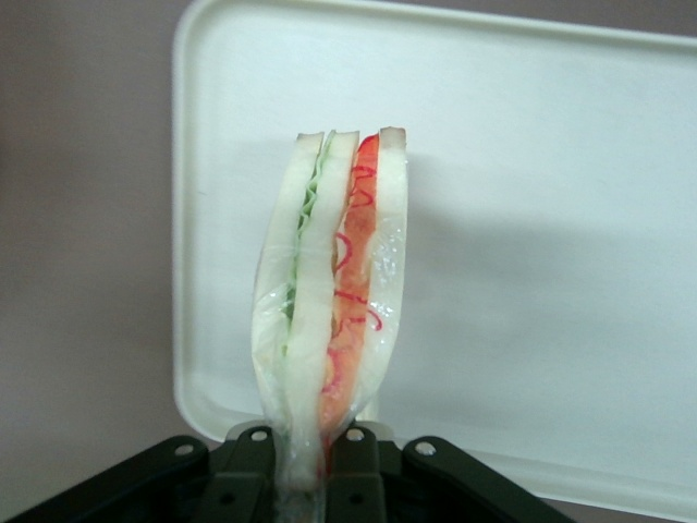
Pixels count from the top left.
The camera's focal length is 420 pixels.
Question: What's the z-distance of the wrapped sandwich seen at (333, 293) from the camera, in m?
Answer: 0.125 meters

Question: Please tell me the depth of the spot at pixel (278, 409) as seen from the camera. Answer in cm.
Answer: 11.9 centimeters

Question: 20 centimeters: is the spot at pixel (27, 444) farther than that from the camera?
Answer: yep

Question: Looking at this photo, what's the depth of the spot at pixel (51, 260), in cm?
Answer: 26.7 centimeters

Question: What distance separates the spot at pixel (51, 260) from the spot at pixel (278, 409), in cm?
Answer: 23.0 centimeters

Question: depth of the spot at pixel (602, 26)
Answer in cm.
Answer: 20.1 centimeters

